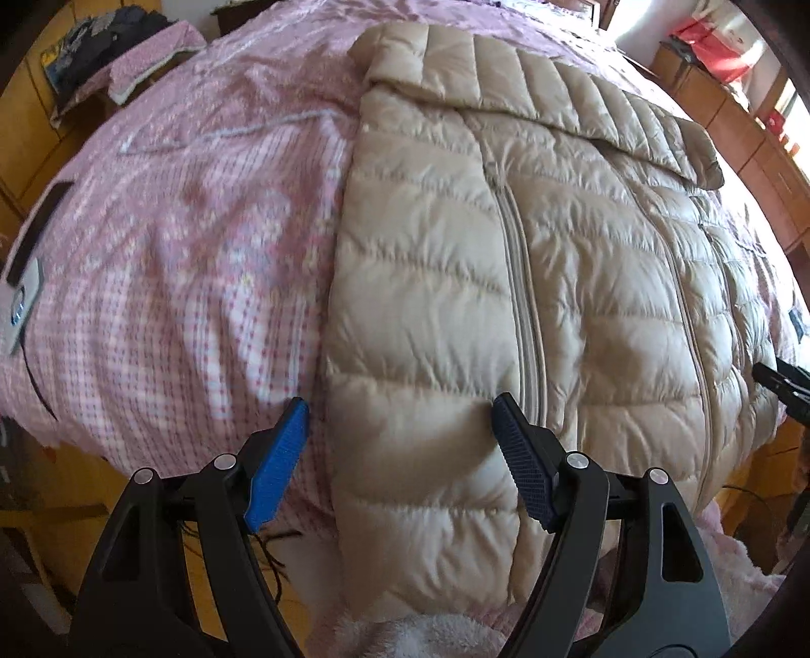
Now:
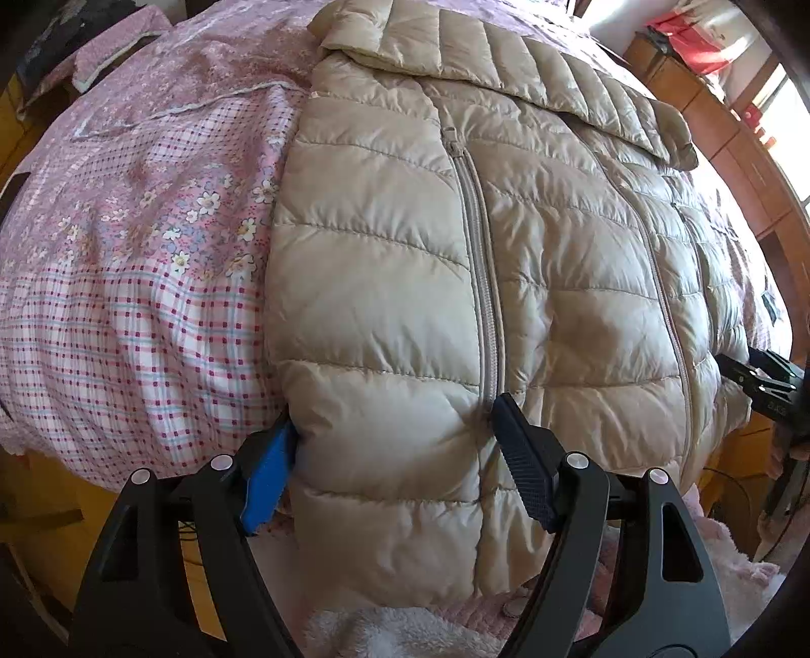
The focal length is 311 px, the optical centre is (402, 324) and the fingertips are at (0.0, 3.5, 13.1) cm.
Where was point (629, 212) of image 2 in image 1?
[656, 238]
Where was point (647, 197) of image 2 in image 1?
[674, 221]
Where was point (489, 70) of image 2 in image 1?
[524, 100]
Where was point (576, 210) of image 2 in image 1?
[607, 240]
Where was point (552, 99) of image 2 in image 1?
[584, 127]
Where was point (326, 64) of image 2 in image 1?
[372, 95]
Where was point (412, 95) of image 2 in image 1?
[456, 130]
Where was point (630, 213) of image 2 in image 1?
[657, 239]
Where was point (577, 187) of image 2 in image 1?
[608, 217]
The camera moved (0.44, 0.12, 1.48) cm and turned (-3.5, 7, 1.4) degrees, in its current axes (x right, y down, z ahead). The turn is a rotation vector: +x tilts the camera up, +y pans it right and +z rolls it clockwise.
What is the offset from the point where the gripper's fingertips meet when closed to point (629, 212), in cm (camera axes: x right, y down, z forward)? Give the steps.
Match in image 1: (656, 238)
Lens distortion: too large to triangulate
Depth by eye ≈ 15.3 cm
Right of the camera ≈ 14.9 cm
Down from the camera ≈ -7.3 cm
From the fingertips = (right, down, depth) - fingertips = (14.9, -7.3, 15.3) - (0.0, 3.5, 13.1) = (14.9, -10.8, 2.2) cm
Between the fingers? no
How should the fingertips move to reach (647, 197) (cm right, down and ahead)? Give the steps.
Match in image 1: (674, 221)
Lens distortion: too large to triangulate
Depth by eye ≈ 18.0 cm
Right of the camera ≈ 20.2 cm
Down from the camera ≈ -10.5 cm
From the fingertips = (right, down, depth) - fingertips = (20.2, -10.5, 18.0) - (0.0, 3.5, 13.1) = (20.2, -14.0, 4.9) cm
Between the fingers? no
